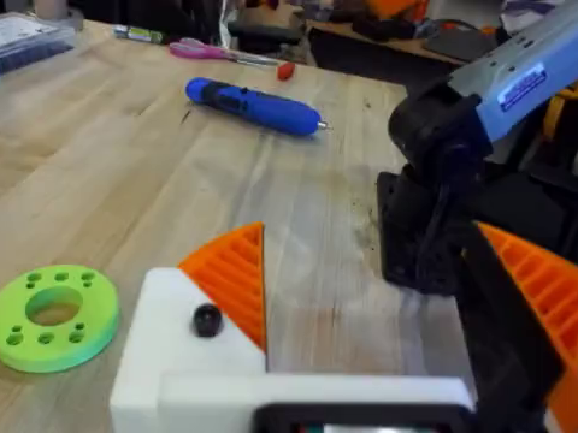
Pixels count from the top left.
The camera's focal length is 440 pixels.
Query: Estimate the real-world distance between point (106, 126) and the blue screwdriver at pixel (252, 106). Round it.
Result: about 8 inches
Query: The blue screwdriver at pixel (252, 106) — depth? Round it.
Result: about 25 inches
Query: Order point (370, 206) and point (283, 415) by distance to the camera: which is closest?
Result: point (283, 415)
